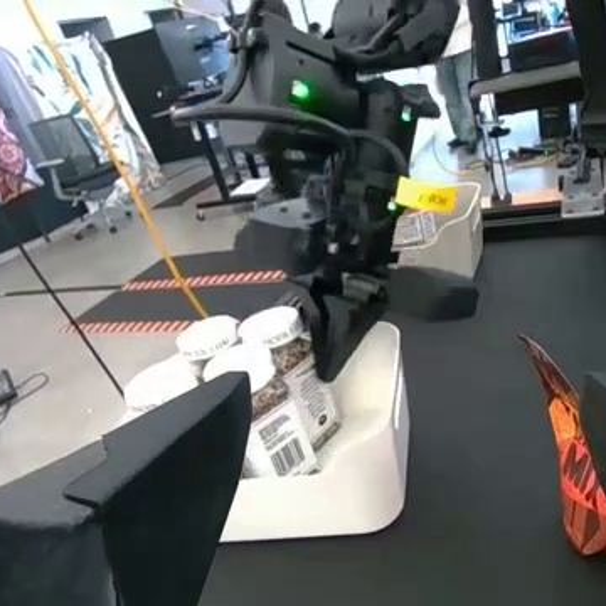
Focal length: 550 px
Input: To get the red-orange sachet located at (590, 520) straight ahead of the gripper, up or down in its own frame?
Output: Shift down.
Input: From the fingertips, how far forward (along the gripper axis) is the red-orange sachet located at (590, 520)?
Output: Estimated 13.2 cm.
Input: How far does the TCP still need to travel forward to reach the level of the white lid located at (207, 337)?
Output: Roughly 25.5 cm.
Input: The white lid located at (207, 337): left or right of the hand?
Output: Left, judging by the image.
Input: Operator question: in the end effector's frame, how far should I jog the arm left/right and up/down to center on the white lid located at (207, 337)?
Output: You'd move 12.3 cm to the left and 9.4 cm down.
